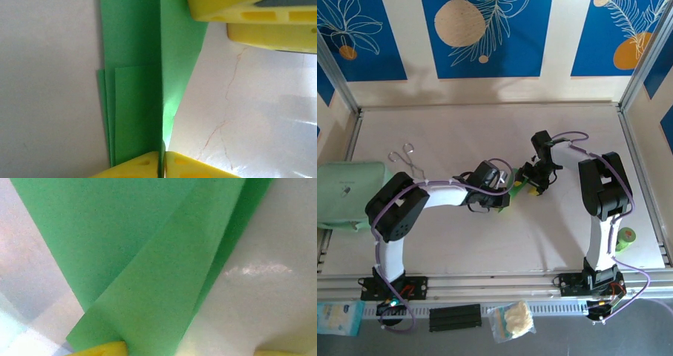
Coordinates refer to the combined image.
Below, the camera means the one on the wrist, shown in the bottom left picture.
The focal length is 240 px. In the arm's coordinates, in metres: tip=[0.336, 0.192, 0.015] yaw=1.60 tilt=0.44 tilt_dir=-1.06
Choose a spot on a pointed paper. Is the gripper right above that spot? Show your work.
Pointed paper: pixel (140, 213)
Spot straight below the gripper: (201, 342)
Offset right in the picture ≈ -0.019 m
Offset up in the picture ≈ 0.054 m
Picture right, in the arm's axes = (cos(yaw), sin(yaw)) = (cos(1.60), sin(1.60)) = (-0.029, 1.000)
Picture up, in the arm's axes = (-sin(yaw), cos(yaw)) = (-1.000, -0.029)
Move = offset right · picture right + offset up · picture up = -0.019 · (-0.029, 1.000) + 0.054 · (-1.000, -0.029) = (-0.053, -0.021) m
New position = tip + move = (0.336, 0.192) + (-0.053, -0.021) = (0.283, 0.171) m
Distance to move = √((-0.053)² + (-0.021)²) = 0.057 m
Lined up (within 0.02 m)? 0.057 ≥ 0.02, so no
